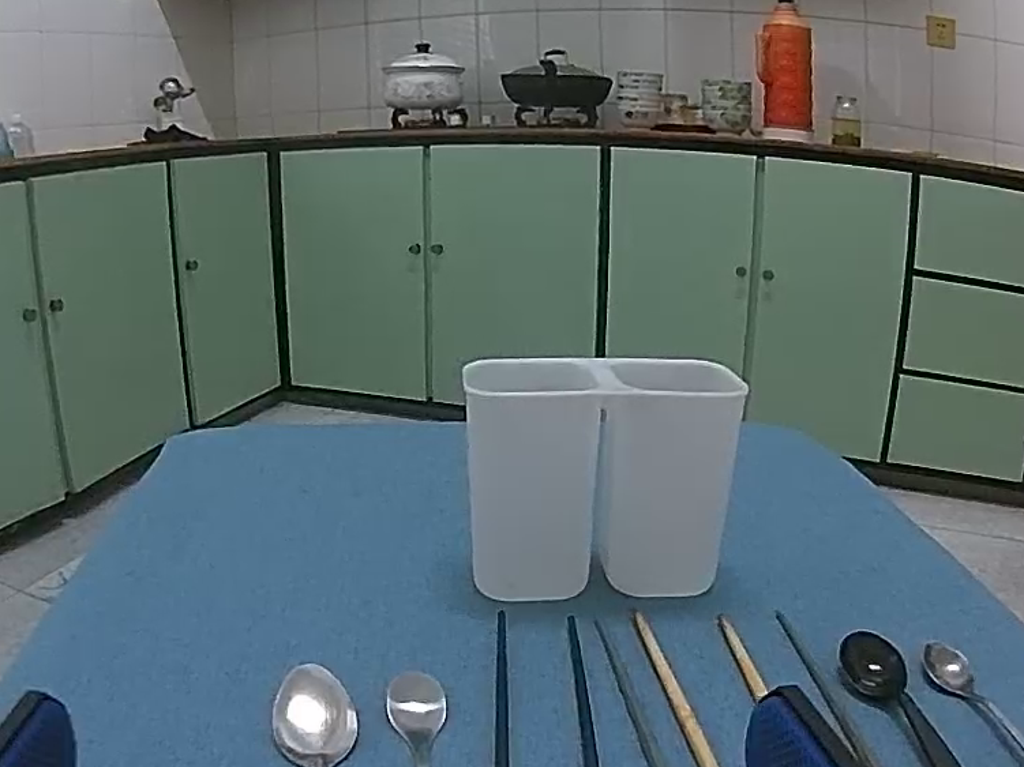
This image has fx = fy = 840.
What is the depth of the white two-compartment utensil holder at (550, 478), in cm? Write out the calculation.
Physical size ≈ 14.1 cm
Edge pixels: (470, 482), (732, 473)
Size in the image = sqrt((732 - 470)^2 + (482 - 473)^2) = 262 px
Depth = focal length * physical size / size in the image = 840 * 14.1 / 262 = 45.2 cm
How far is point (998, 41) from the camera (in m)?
1.667
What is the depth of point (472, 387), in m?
0.459
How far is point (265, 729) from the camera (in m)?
0.357
